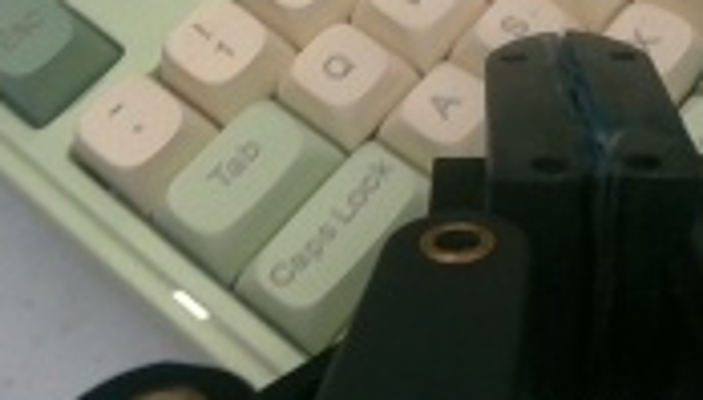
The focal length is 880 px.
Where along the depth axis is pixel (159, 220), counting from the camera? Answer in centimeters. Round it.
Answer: About 15 centimeters.
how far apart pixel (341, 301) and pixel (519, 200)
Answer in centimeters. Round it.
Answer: About 5 centimeters.
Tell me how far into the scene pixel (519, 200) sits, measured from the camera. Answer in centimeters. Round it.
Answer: About 8 centimeters.
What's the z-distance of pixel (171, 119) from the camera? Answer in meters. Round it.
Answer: About 0.15 meters.
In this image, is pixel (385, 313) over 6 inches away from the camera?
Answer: No.
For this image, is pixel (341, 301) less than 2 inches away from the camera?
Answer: No.
